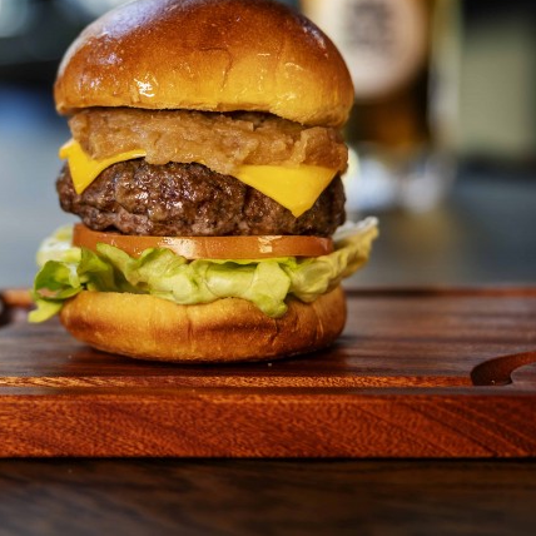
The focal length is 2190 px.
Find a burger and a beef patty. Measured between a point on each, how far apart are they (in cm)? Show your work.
Burger: pixel (202, 182), depth ≈ 77.7 cm
Beef patty: pixel (189, 203), depth ≈ 77.5 cm
Difference in the image plane ≈ 0.9 cm
Depth difference = 77.7 - 77.5 = 0.2 cm
Total distance = √(difference in the image plane² + depth difference²) = √(0.9² + 0.2²) = 0.9 cm
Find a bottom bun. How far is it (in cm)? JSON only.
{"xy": [201, 326], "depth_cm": 75.7}
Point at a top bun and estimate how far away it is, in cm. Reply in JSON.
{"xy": [207, 59], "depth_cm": 76.5}
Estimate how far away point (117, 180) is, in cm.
79.0
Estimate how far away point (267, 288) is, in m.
0.759
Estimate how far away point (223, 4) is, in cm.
78.1
